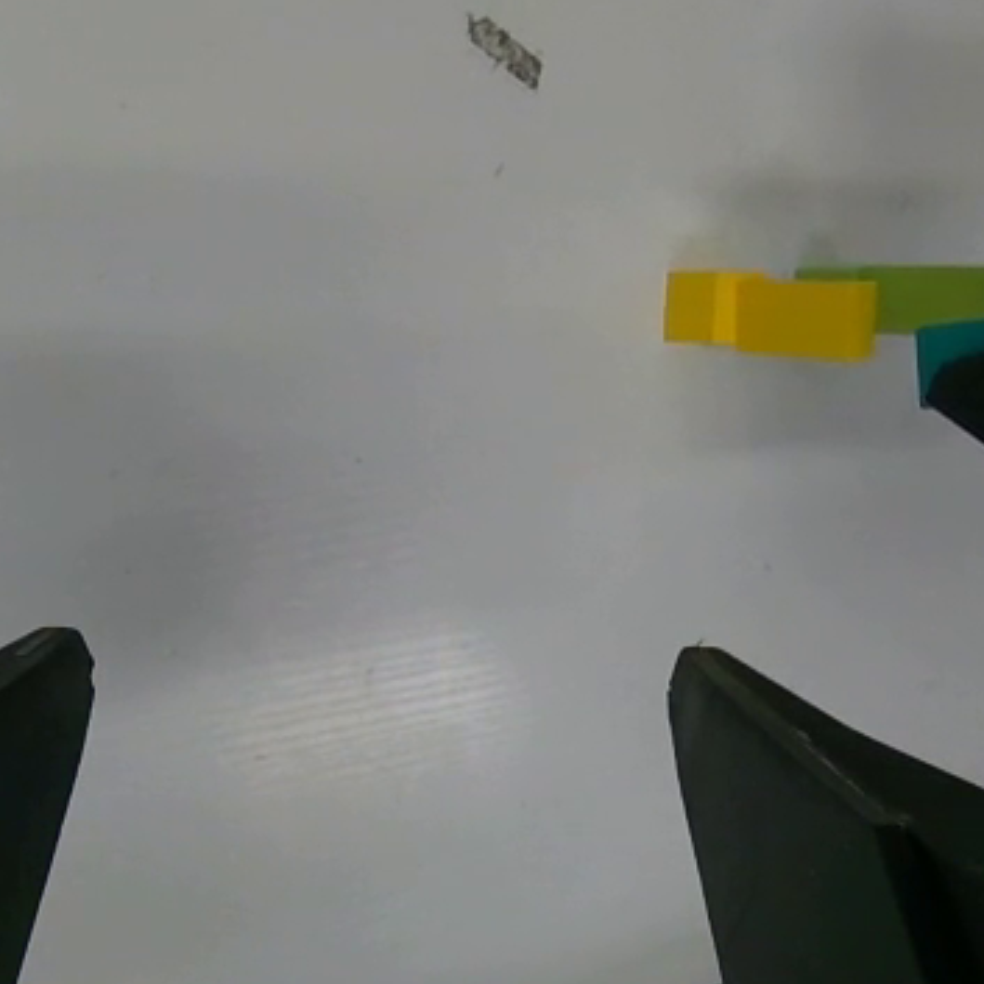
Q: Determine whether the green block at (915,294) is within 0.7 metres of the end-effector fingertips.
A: yes
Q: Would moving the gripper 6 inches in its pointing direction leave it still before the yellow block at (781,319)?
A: yes
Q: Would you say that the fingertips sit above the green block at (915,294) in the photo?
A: No.
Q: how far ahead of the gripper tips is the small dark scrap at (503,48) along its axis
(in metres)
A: I'd say 0.257 metres.
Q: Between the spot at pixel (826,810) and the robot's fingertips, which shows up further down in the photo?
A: In the photo, the spot at pixel (826,810) appears further down.
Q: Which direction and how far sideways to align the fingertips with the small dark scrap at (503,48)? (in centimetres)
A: I'd say 3.1 centimetres right.
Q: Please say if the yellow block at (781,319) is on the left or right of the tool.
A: I'm going with right.
